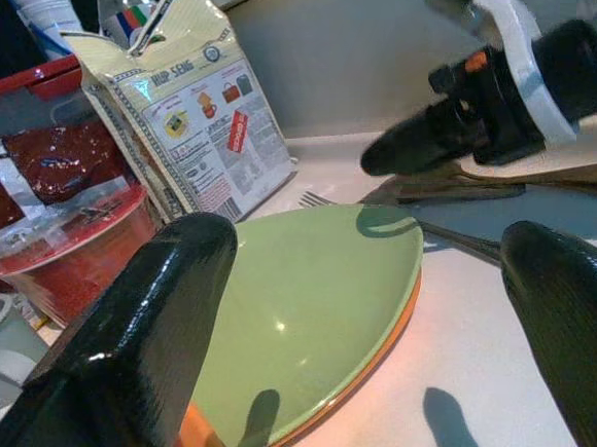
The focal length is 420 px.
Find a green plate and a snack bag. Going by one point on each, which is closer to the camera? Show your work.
Green plate: at (319, 292), depth ≈ 27.4 cm
Snack bag: at (181, 103), depth ≈ 38.7 cm
Comparison: 27.4 < 38.7
Answer: green plate
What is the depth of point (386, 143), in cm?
25.0
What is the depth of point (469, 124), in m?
0.211
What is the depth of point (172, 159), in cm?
38.8
